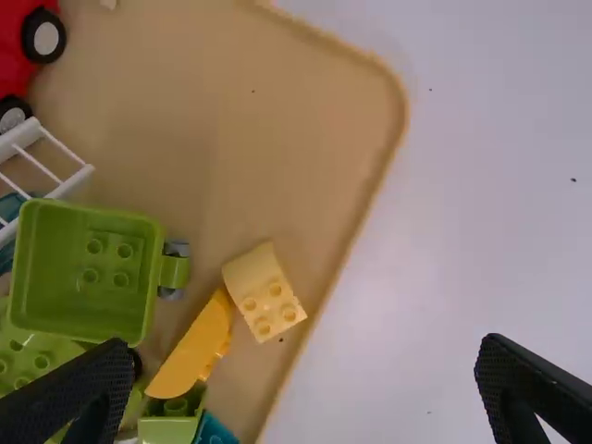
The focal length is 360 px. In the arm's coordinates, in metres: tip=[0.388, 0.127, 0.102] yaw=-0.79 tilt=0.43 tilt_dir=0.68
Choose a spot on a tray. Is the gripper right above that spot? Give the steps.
Tray: at (223, 121)
Where the gripper would land: (296, 275)
Offset right in the picture ~ -0.042 m
Offset up in the picture ~ 0.094 m
Picture right, in the arm's axes = (cos(yaw), sin(yaw)) = (cos(-0.79), sin(-0.79)) = (0.704, -0.710)
Picture up, in the arm's axes = (-sin(yaw), cos(yaw)) = (0.710, 0.704)
Move = offset right * picture right + offset up * picture up = -0.042 * (0.704, -0.710) + 0.094 * (0.710, 0.704) = (0.037, 0.096) m
New position = tip + move = (0.388, 0.127) + (0.037, 0.096) = (0.425, 0.223) m
Length of the move = sqrt(0.037**2 + 0.096**2) = 0.103 m
Lined up (within 0.02 m)? 0.103 >= 0.02, so no
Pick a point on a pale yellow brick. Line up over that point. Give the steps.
Pale yellow brick: at (264, 291)
Where the gripper would land: (296, 275)
Offset right in the picture ~ -0.018 m
Offset up in the picture ~ -0.004 m
Picture right, in the arm's axes = (cos(yaw), sin(yaw)) = (cos(-0.79), sin(-0.79)) = (0.704, -0.710)
Picture up, in the arm's axes = (-sin(yaw), cos(yaw)) = (0.710, 0.704)
Move = offset right * picture right + offset up * picture up = -0.018 * (0.704, -0.710) + (-0.004) * (0.710, 0.704) = (-0.016, 0.010) m
New position = tip + move = (0.388, 0.127) + (-0.016, 0.010) = (0.372, 0.137) m
Length of the move = sqrt((-0.016)**2 + 0.010**2) = 0.019 m
Lined up before the move (within 0.02 m)? 0.019 < 0.02, so yes
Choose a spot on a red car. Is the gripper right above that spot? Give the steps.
Red car: at (18, 47)
Where the gripper would land: (296, 275)
Offset right in the picture ~ -0.140 m
Offset up in the picture ~ 0.125 m
Picture right, in the arm's axes = (cos(yaw), sin(yaw)) = (cos(-0.79), sin(-0.79)) = (0.704, -0.710)
Picture up, in the arm's axes = (-sin(yaw), cos(yaw)) = (0.710, 0.704)
Move = offset right * picture right + offset up * picture up = -0.140 * (0.704, -0.710) + 0.125 * (0.710, 0.704) = (-0.010, 0.187) m
New position = tip + move = (0.388, 0.127) + (-0.010, 0.187) = (0.378, 0.314) m
Length of the move = sqrt((-0.010)**2 + 0.187**2) = 0.187 m
Lined up (within 0.02 m)? 0.187 >= 0.02, so no
